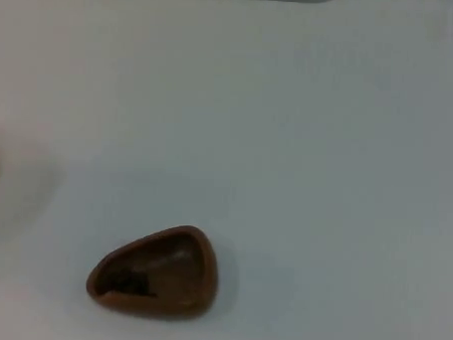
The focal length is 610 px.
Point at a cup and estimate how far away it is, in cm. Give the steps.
Position in the image: (155, 272)
Edge pixels: (91, 272), (217, 272)
Apparent size = 217 − 91 = 126 px
Actual size ≈ 9.4 cm
Distance from the camera = focal length × actual size / apparent size = 610 × 9.4 / 126 = 45.5 cm
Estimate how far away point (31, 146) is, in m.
0.570
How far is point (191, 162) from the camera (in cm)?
55.2
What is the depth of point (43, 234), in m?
0.501
